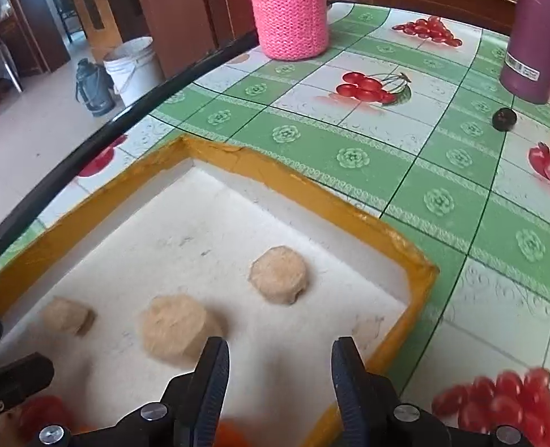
Q1. Could you estimate how far the point at (294, 220) is from the camera?
A1. Around 7.7 in.

Q2. Is the distance from the camera to the point at (454, 391) smaller than the distance from the camera to the point at (156, 140)? Return a boolean.
A2. True

Q3. Distance from the point at (454, 391) to the point at (179, 310)?
A3. Around 5.3 in.

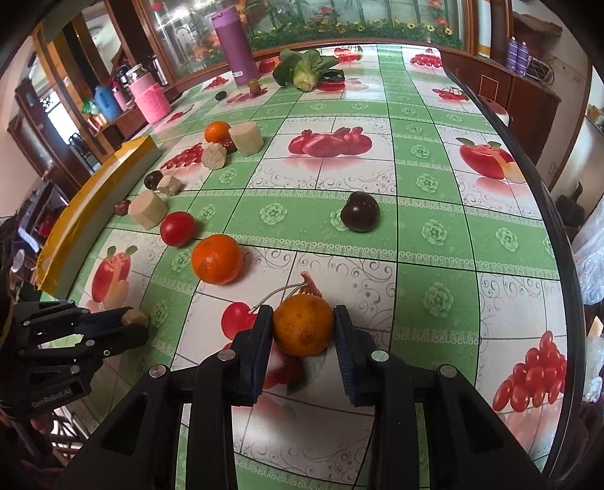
Q4. Could you estimate how far the point at (330, 128) is from the camera?
A4. Around 9.4 in.

Q5. Is the distance from the camera to the point at (193, 333) smaller than the distance from the camera to the point at (410, 94)? Return a boolean.
A5. True

Q6. Distance from the point at (230, 311) to the point at (410, 94)?
A6. Around 14.9 in.

